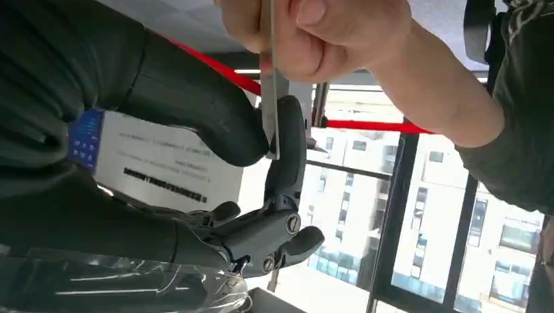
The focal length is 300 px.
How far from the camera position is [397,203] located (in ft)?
10.934

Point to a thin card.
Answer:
[270,113]

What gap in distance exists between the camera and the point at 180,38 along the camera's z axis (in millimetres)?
3275

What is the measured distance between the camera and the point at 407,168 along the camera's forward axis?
3326mm

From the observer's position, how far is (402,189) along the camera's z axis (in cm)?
332.9
